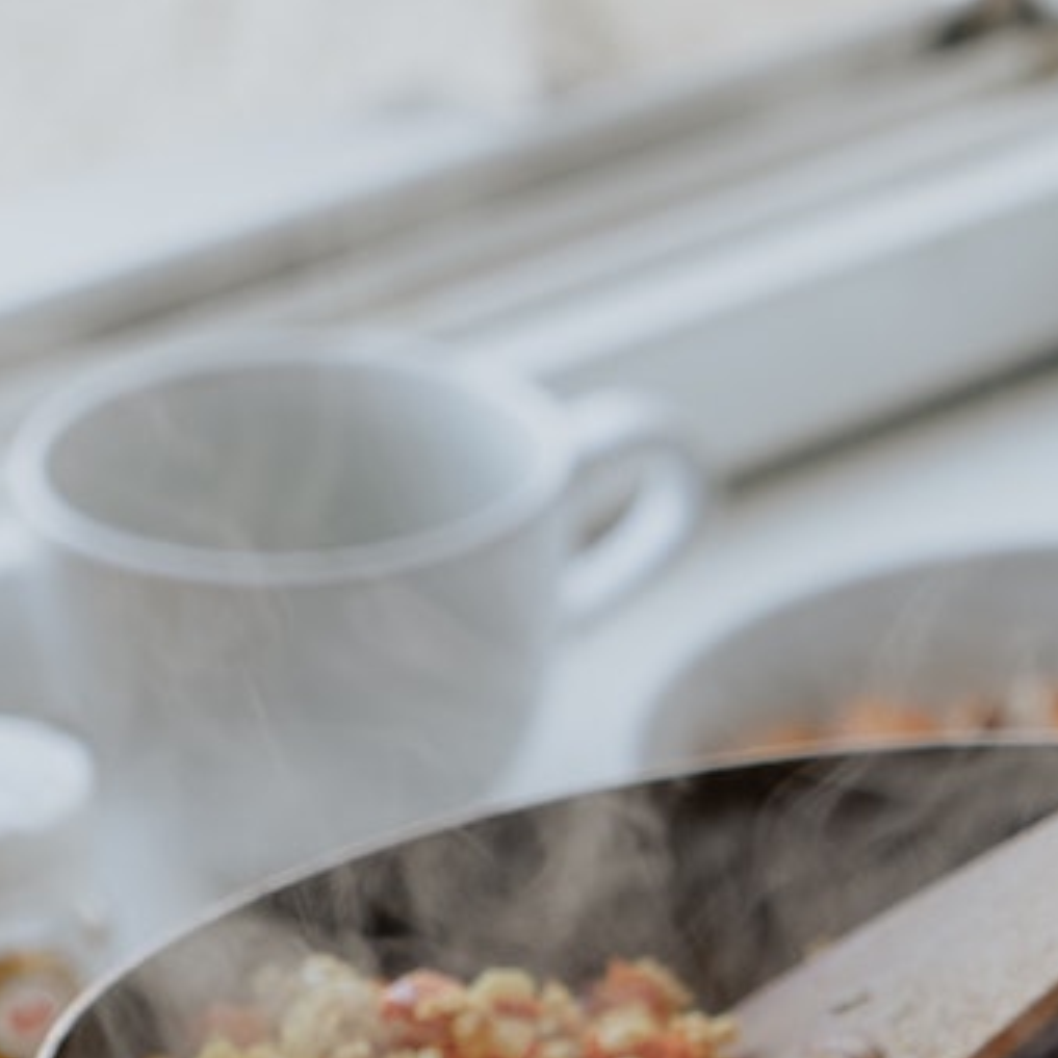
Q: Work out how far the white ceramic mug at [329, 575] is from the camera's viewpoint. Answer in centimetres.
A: around 83.8 cm
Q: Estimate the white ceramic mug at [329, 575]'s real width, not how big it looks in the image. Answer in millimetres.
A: around 119 mm
